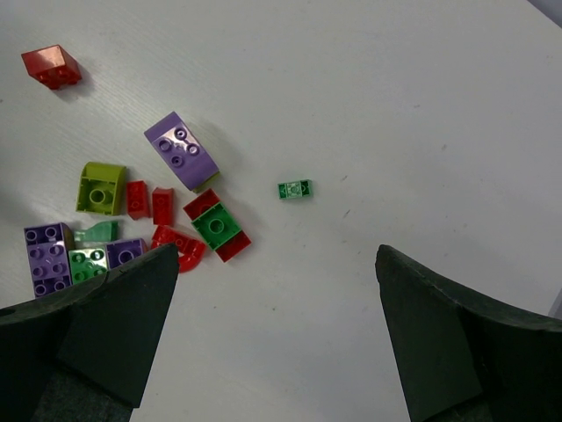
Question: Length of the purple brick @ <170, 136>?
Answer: about 6.1 centimeters

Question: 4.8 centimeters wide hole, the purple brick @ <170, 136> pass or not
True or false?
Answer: true

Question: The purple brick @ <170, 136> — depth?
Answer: about 27.9 centimeters

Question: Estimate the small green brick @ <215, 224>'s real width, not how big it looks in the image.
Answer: about 3.1 centimeters

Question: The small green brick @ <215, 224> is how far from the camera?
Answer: about 30.7 centimeters

